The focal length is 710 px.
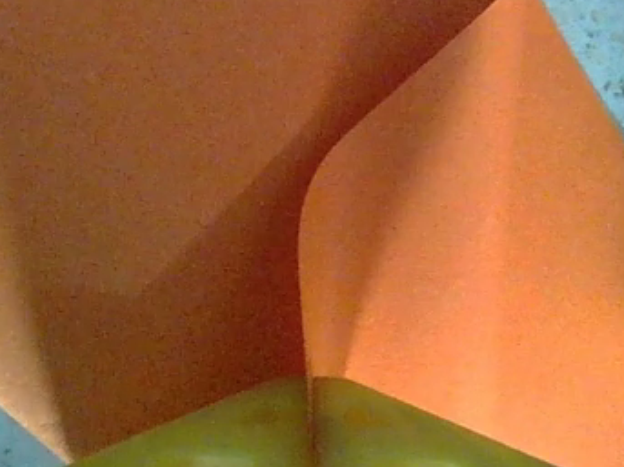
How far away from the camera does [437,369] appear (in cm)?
10.9

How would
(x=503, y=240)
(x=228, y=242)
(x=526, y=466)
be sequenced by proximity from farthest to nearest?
(x=503, y=240)
(x=228, y=242)
(x=526, y=466)

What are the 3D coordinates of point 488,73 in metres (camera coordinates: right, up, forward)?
(0.027, 0.025, 0.107)

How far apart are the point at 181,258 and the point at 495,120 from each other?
0.053m

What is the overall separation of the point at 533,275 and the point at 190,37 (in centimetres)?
6.7

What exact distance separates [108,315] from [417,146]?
4.8 cm

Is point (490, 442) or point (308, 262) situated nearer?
point (490, 442)

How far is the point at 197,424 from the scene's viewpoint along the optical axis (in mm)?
78

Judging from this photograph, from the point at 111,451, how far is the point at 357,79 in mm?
56

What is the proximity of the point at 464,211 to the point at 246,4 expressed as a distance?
1.78 inches

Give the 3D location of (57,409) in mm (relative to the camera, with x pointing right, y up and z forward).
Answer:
(-30, -20, 84)

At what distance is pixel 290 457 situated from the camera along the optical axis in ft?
0.235

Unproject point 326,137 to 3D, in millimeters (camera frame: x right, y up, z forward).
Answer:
(2, 13, 96)

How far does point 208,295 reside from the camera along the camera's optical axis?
91 mm

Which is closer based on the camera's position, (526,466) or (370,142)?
(526,466)

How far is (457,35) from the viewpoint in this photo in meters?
0.103

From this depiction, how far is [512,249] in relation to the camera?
0.113 m

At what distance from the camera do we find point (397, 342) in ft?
0.344

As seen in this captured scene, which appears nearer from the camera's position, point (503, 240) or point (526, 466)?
point (526, 466)

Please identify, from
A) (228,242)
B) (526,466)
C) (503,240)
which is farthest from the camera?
(503,240)

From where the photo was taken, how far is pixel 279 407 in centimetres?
8.2

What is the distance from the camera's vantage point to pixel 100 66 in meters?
0.080
